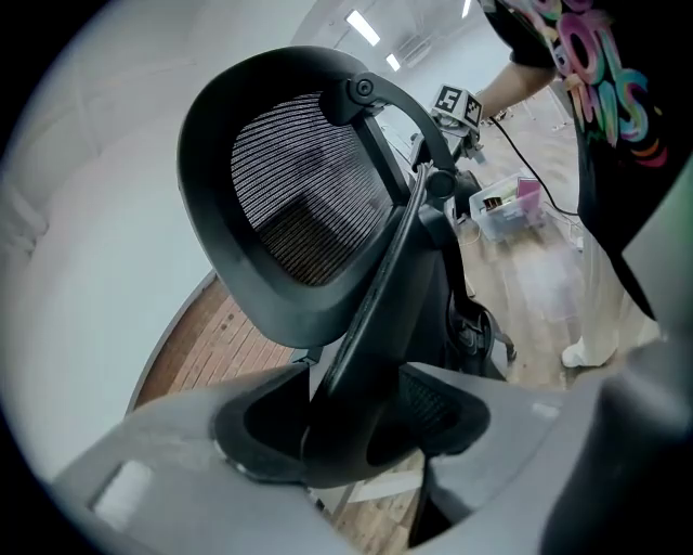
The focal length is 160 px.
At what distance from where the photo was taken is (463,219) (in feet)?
5.01

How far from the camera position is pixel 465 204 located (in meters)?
1.39

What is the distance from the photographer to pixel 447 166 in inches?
10.08

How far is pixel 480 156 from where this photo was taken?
193.3 centimetres

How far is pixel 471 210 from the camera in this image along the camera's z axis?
1.12 m

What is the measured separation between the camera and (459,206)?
142.5 cm

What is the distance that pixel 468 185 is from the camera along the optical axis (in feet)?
4.30

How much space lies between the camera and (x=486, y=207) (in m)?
0.97

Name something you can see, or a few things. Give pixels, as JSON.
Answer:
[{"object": "armrest", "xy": [356, 378]}]
